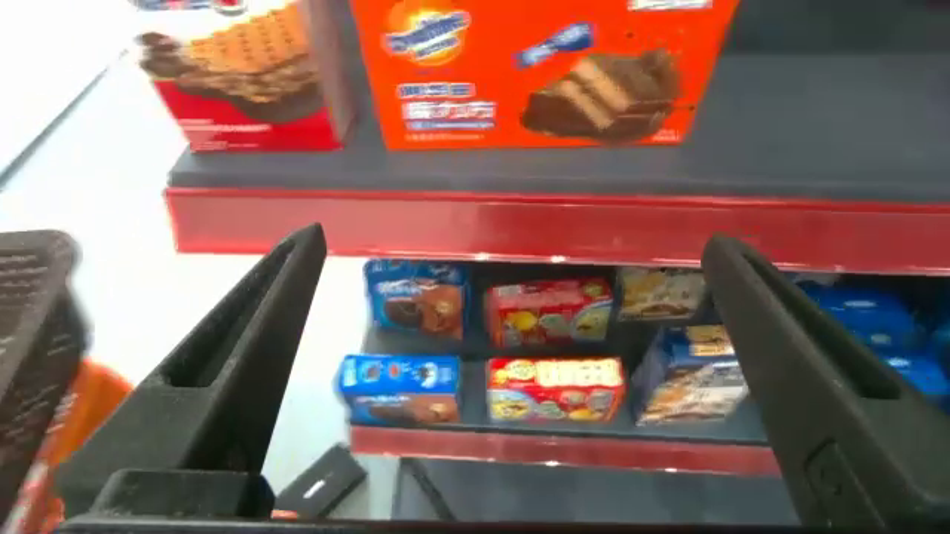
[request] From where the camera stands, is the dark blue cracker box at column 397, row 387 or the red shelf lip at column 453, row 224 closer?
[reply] the red shelf lip
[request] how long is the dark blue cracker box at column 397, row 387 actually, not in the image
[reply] 118mm
